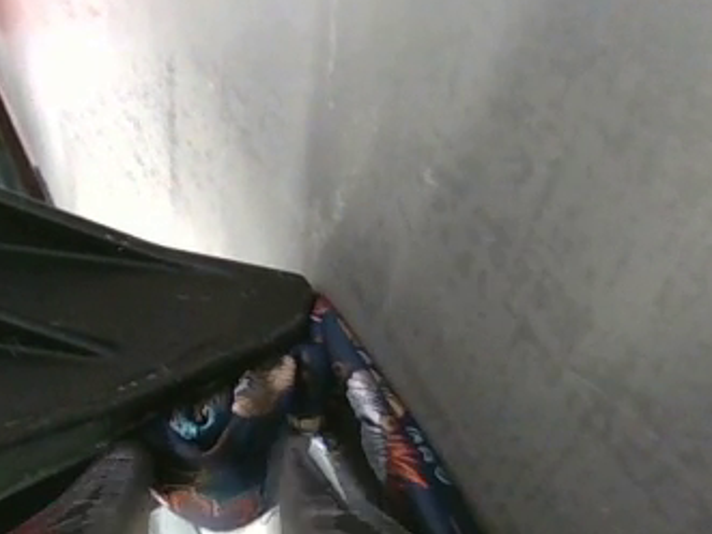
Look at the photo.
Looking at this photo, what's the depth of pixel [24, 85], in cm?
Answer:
From the lens, pixel [24, 85] is about 42.4 centimeters away.
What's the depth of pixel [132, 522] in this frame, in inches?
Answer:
Looking through the camera, pixel [132, 522] is about 4.0 inches away.
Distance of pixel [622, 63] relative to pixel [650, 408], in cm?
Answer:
distance from pixel [650, 408] to pixel [622, 63] is roughly 3.3 centimeters
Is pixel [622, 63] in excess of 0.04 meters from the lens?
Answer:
Yes
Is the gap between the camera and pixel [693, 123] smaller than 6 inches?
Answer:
Yes
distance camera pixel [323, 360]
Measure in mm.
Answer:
The depth of pixel [323, 360] is 141 millimeters.
